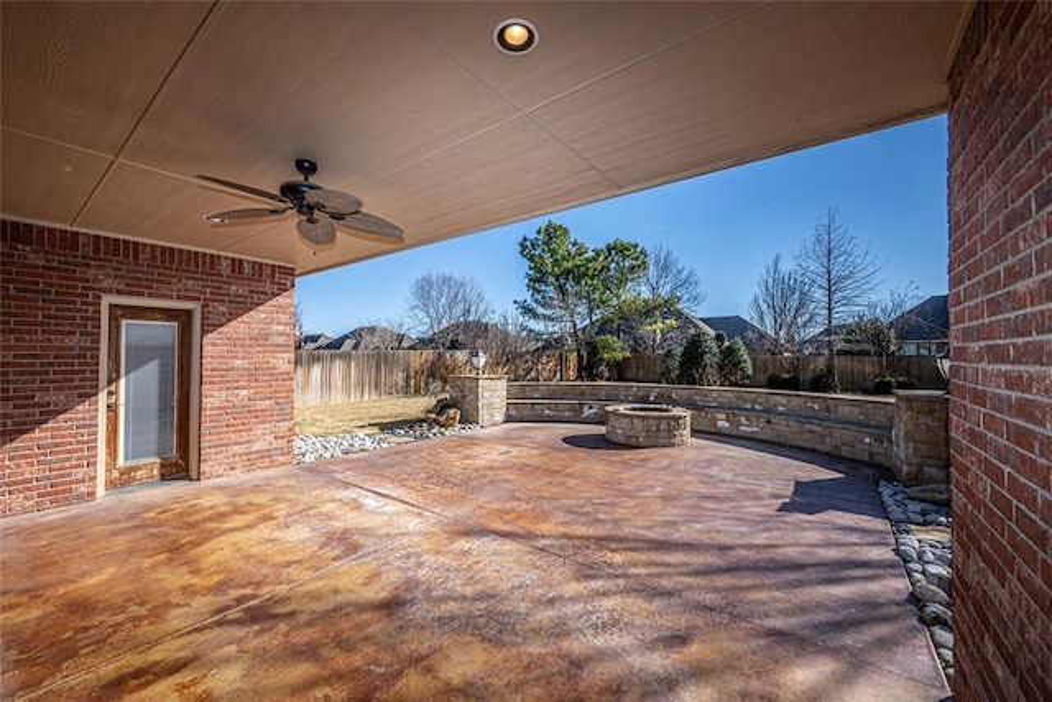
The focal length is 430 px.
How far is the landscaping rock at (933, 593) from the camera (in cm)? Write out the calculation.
Endpoints: (913, 586), (949, 604)
Actual span ≈ 21.6 cm
Span in pixels = √((949 - 913)² + (604 - 586)²) = 40 px
Depth = focal length · actual span / span in pixels = 430 · 21.6 / 40 = 232.2 cm
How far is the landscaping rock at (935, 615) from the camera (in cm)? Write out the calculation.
Endpoints: (920, 615), (951, 615)
Actual span ≈ 15.8 cm
Span in pixels = 951 - 920 = 31 px
Depth = focal length · actual span / span in pixels = 430 · 15.8 / 31 = 219.2 cm
